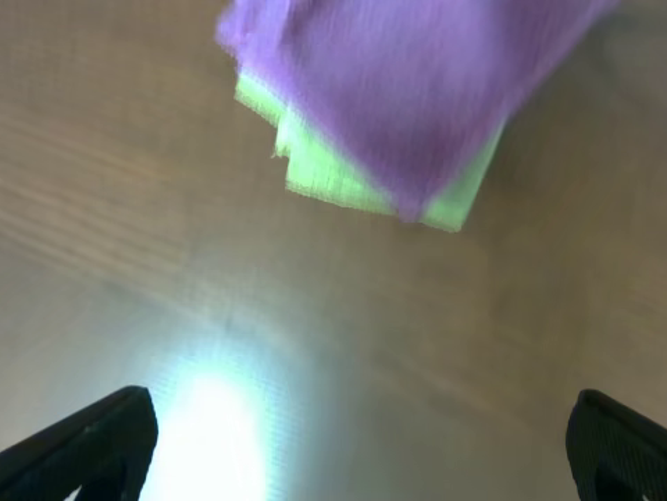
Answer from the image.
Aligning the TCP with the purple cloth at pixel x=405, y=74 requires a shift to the right.
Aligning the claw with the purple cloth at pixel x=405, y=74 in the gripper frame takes 1 in right and 2 in up.
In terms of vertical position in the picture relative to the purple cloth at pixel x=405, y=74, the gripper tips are further down.
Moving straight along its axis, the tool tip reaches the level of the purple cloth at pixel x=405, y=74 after 6 in.
